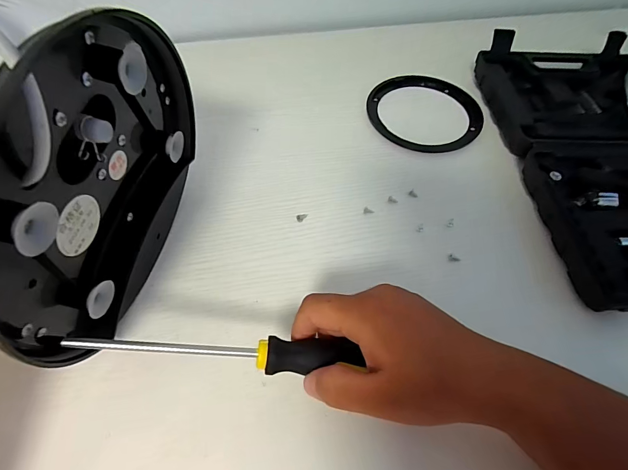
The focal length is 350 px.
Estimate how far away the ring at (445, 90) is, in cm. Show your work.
Edge pixels: (366, 102), (482, 127)
Actual size ~ 14.0 cm
Apparent size = sqrt((482 - 366)**2 + (127 - 102)**2) = 119 px
Depth = focal length * actual size / apparent size = 350 * 14.0 / 119 = 41.2 cm
